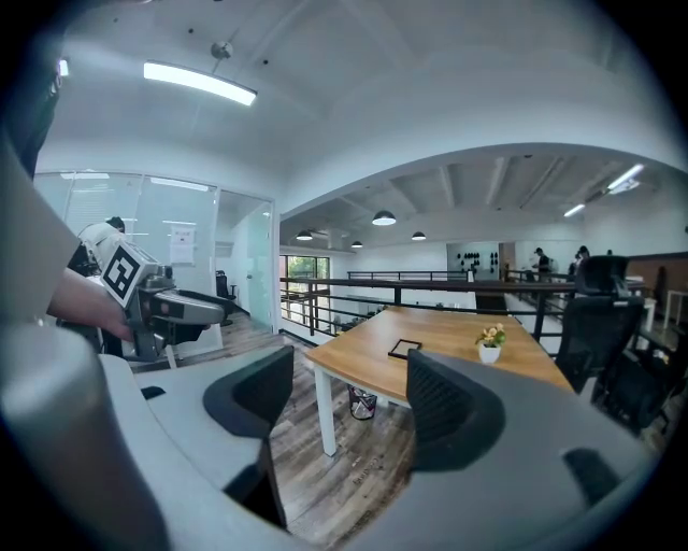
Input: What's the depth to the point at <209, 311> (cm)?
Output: 17.2 cm.
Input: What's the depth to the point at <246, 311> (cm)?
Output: 357.0 cm.
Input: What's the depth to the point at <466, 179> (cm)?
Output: 335.9 cm.
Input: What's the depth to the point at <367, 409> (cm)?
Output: 98.9 cm.
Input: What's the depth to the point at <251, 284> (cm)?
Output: 308.0 cm.
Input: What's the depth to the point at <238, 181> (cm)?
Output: 204.8 cm.
